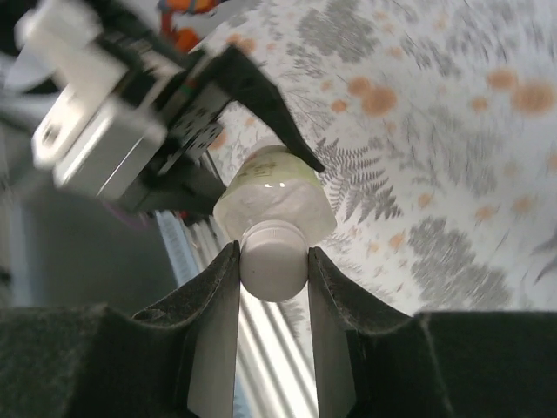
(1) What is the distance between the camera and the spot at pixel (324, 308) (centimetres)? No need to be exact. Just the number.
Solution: 8
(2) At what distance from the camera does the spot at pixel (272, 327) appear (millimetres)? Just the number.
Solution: 435
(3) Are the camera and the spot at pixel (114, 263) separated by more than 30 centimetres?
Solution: Yes
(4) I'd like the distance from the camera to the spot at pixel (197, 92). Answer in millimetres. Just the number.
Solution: 178
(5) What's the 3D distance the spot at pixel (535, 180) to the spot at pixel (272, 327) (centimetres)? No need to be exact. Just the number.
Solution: 34
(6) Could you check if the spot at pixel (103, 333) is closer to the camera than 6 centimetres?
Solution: Yes
